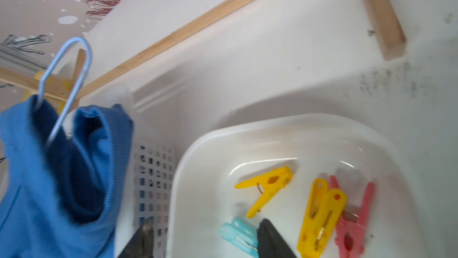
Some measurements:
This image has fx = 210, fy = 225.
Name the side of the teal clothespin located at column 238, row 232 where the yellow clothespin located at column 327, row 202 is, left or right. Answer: Right
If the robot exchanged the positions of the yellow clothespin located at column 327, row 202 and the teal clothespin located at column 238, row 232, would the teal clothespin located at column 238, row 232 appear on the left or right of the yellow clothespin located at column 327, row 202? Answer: Right
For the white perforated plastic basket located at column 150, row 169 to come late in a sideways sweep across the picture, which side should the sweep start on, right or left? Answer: Right
